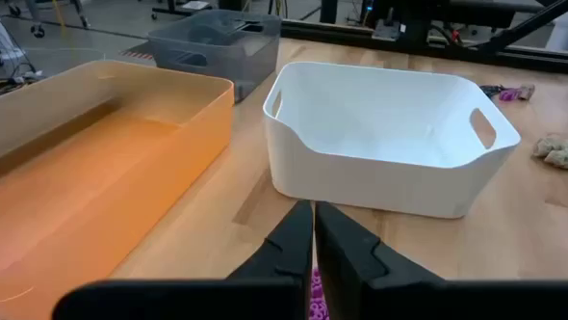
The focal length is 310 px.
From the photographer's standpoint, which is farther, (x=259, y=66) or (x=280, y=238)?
(x=259, y=66)

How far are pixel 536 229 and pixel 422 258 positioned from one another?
4.31 inches

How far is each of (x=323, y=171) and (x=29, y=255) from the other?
0.20 m

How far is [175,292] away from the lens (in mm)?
35

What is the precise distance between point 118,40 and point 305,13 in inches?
84.91

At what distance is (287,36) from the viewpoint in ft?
2.34

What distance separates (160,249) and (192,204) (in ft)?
0.16

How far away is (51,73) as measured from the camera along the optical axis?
2707mm

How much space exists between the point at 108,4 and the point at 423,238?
5.82 meters

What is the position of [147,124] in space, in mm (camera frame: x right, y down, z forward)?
(-165, -43, 377)

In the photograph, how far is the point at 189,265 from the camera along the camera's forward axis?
0.723 ft

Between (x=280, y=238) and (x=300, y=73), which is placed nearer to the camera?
(x=280, y=238)

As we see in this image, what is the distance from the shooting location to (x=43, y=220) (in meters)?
0.25

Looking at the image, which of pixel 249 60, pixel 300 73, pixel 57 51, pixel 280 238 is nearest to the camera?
pixel 280 238

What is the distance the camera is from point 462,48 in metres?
0.60

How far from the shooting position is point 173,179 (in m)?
0.26

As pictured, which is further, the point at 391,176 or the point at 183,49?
the point at 183,49

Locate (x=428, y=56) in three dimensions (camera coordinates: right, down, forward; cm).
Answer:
(29.5, -21.1, 63.0)

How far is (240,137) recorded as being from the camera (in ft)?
1.19

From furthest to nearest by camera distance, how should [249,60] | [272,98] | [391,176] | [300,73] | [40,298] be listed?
1. [249,60]
2. [300,73]
3. [272,98]
4. [391,176]
5. [40,298]

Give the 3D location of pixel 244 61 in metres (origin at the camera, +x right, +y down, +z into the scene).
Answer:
(-0.053, -0.130, 0.410)

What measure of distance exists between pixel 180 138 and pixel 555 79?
0.63 m

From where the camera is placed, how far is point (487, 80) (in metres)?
0.52
